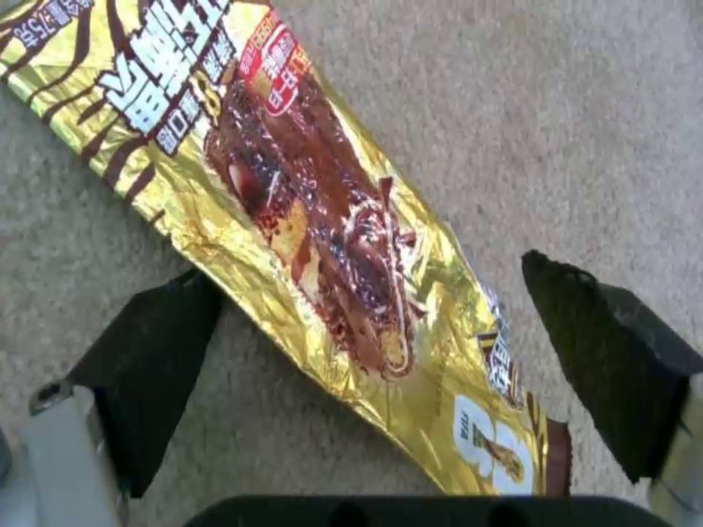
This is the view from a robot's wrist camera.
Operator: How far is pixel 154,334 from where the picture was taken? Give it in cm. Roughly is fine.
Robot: 8
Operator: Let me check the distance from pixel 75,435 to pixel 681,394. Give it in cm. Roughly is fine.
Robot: 11
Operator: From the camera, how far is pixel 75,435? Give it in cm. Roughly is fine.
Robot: 6
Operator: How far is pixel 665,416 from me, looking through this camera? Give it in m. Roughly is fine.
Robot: 0.07
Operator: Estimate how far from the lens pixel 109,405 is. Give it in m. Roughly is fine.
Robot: 0.07
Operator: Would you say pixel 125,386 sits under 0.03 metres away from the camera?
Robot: no
